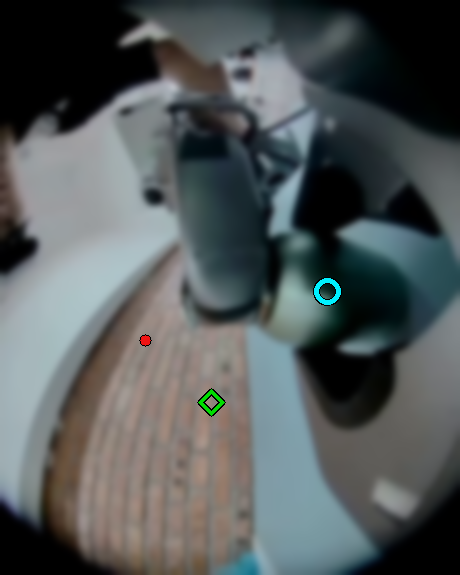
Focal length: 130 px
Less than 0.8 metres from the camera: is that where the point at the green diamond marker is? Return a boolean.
True

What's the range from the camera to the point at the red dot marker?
0.511 metres.

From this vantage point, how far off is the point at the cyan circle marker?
0.073 metres.

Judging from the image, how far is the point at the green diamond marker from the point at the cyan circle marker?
0.478 metres.

